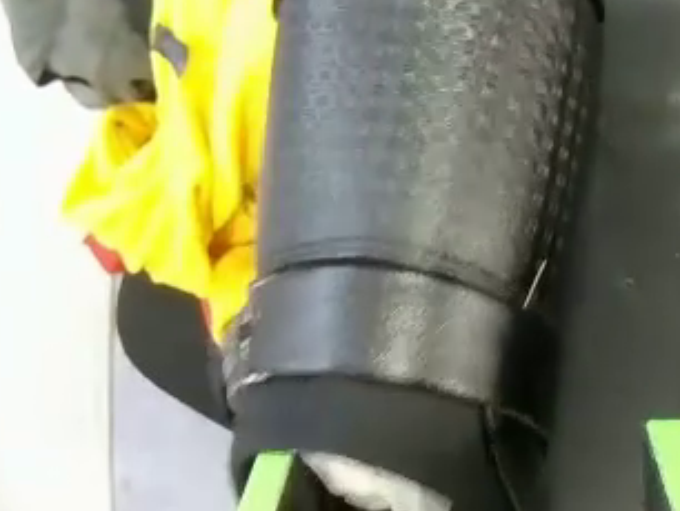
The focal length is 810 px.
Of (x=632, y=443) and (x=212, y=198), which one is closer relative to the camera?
(x=632, y=443)

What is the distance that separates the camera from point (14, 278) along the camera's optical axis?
1736 millimetres

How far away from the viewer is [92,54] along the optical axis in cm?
72.1

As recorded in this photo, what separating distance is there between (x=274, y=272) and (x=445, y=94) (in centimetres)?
5.1

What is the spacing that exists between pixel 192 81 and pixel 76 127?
1.098m

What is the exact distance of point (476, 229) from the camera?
15.5 cm

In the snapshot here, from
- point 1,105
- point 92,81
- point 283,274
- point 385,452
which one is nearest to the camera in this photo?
point 385,452

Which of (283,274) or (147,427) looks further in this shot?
(147,427)

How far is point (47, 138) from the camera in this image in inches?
65.77

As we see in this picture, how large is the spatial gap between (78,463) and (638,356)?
1664 millimetres

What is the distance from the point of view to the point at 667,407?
221 millimetres

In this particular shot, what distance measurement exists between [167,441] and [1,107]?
0.836m

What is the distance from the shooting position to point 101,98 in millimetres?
800

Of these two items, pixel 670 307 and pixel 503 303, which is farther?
pixel 670 307

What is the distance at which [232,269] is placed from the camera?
86.2 centimetres

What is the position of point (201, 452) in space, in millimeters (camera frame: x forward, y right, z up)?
(1543, -279, -382)

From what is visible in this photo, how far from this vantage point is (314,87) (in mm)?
172

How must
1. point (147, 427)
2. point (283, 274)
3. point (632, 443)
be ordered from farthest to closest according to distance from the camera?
point (147, 427)
point (632, 443)
point (283, 274)

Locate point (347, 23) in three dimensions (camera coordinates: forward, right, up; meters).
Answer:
(0.170, 0.001, 0.050)

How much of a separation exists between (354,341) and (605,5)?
11.1 centimetres

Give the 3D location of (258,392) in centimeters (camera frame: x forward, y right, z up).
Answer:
(16.4, -1.7, -2.8)

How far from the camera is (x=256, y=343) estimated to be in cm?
16.9

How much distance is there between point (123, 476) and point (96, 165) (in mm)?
959
